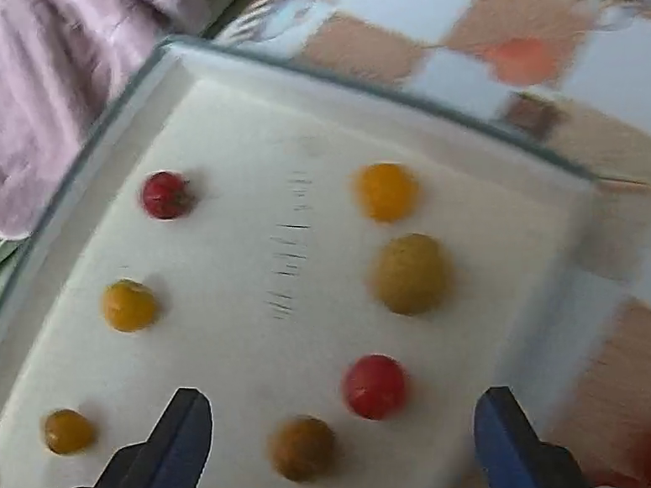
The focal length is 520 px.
[request] If you swept your eyes up from the bottom edge of the picture, which of the round brownish-yellow fruit near (412,272) or the smooth red tomato near (375,385) would you come to first?
[reply] the smooth red tomato
[request] Going from the top of the image toward the bottom, which do you get to later: the round brownish-yellow fruit near (412,272) or the smooth red tomato near (375,385)?
[reply] the smooth red tomato
